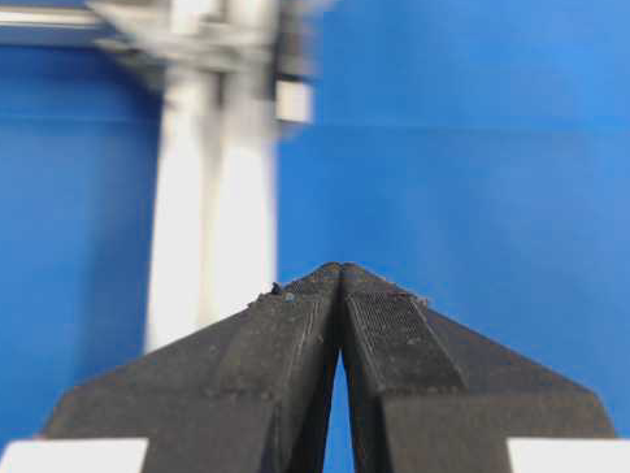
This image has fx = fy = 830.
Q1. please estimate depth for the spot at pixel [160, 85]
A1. 28.4cm

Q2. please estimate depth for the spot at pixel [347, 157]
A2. 28.6cm

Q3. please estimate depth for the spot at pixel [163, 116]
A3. 28.7cm

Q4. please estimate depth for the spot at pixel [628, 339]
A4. 25.5cm

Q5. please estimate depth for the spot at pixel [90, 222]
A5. 25.8cm

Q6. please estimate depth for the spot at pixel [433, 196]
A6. 28.1cm

